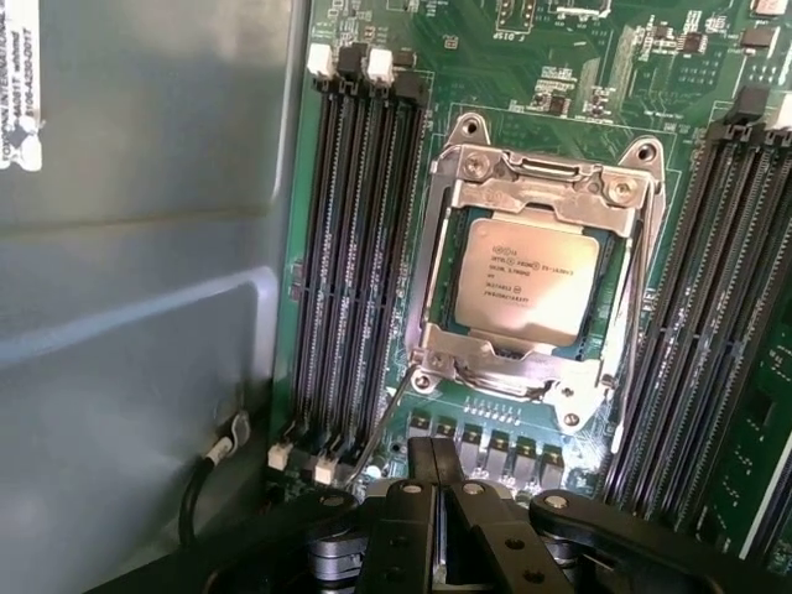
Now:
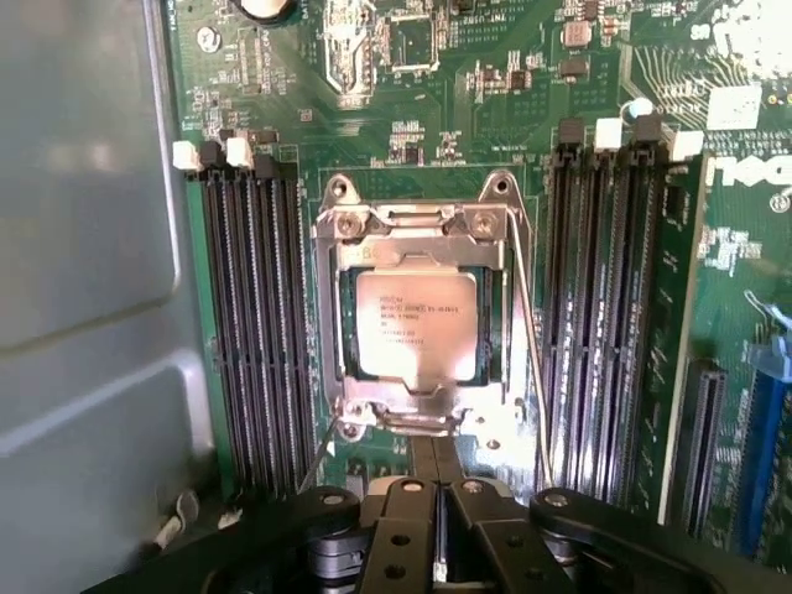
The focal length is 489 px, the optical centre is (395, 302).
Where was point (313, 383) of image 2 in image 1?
[394, 325]
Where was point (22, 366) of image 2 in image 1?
[141, 240]
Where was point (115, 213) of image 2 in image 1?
[241, 105]
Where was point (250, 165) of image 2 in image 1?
[389, 82]
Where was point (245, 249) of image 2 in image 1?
[355, 173]
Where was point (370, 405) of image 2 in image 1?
[451, 358]
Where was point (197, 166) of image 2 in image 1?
[330, 73]
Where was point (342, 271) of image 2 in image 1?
[455, 213]
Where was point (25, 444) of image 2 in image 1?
[127, 324]
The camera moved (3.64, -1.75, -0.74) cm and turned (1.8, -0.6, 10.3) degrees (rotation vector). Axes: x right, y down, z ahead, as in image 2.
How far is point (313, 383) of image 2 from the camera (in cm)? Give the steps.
Same point in image 1: (394, 325)
Lens distortion: small
Without the rotation = (394, 325) rotated by (-1.8, 0.6, -10.3) degrees = (405, 340)
Shift in x = 405 − 313 = 92 px
Pixels from centre = 405 − 395 = 10 px
Depth = (focal length × move right − pixels from centre × move ahead) ÷ shift = (489 × 3.64 − 10 × (-0.74)) ÷ 92 = (1779.96 − (-7.4)) ÷ 92 = 1787.36 ÷ 92 = 19.4 cm
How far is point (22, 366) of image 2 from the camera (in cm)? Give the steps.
Same point in image 1: (141, 240)
Lens distortion: small
Without the rotation = (141, 240) rotated by (-1.8, 0.6, -10.3) degrees = (142, 301)
Shift in x = 142 − 22 = 120 px
Pixels from centre = 142 − 395 = -253 px
Depth = (focal length × move right − pixels from centre × move ahead) ÷ shift = (489 × 3.64 − (-253) × (-0.74)) ÷ 120 = (1779.96 − 187.22) ÷ 120 = 1592.74 ÷ 120 = 13.3 cm
